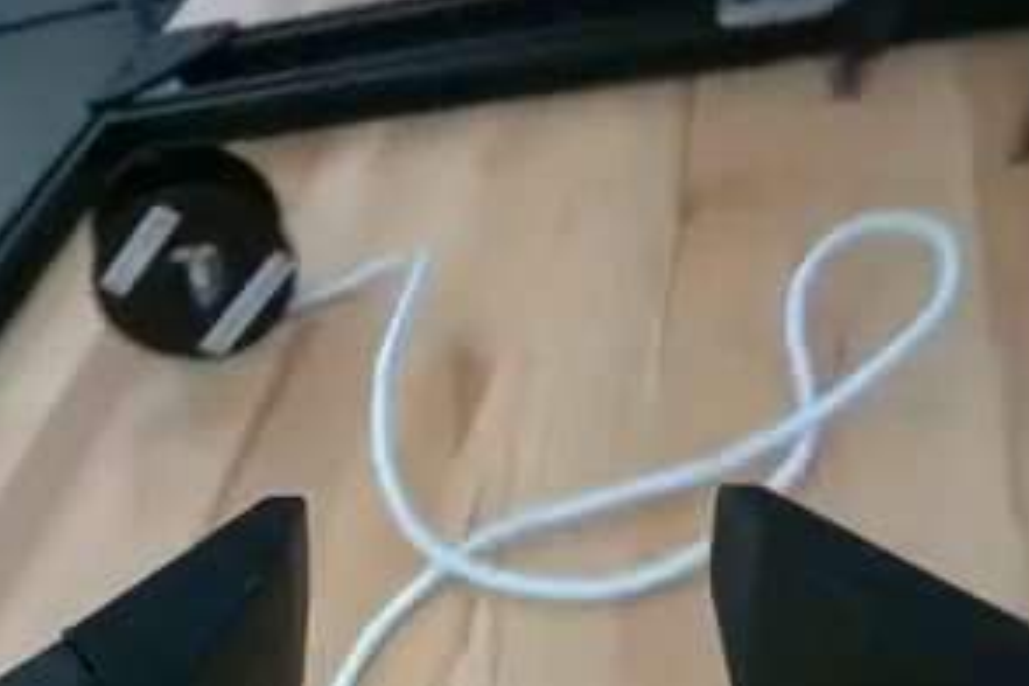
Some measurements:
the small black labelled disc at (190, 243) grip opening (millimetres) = 62
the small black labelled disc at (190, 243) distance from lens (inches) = 14.6
